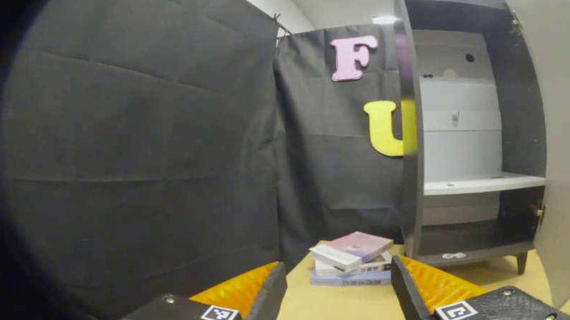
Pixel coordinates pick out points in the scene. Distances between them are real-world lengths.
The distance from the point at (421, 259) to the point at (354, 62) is 120.5 centimetres.
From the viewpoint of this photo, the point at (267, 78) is 125.8 centimetres away.
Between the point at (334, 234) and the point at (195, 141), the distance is 82.3 centimetres.
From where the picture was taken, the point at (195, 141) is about 85.4 centimetres away.
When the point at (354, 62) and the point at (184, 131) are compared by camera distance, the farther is the point at (354, 62).
